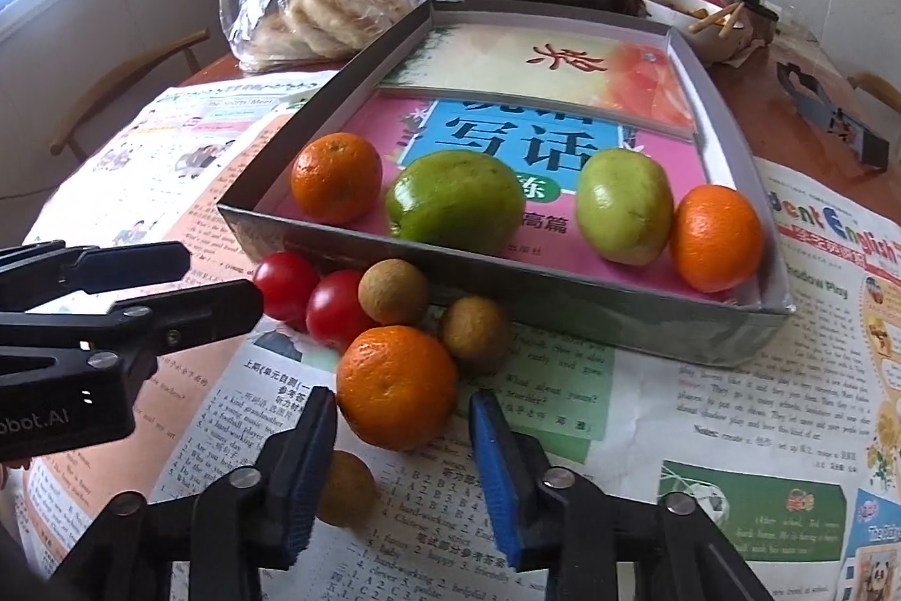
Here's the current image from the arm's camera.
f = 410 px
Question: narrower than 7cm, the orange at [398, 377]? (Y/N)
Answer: Y.

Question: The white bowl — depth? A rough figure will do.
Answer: About 24cm.

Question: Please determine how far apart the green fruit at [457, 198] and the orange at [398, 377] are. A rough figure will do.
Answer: About 6cm.

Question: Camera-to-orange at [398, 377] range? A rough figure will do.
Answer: About 11cm.

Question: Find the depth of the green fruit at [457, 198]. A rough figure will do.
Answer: About 13cm.

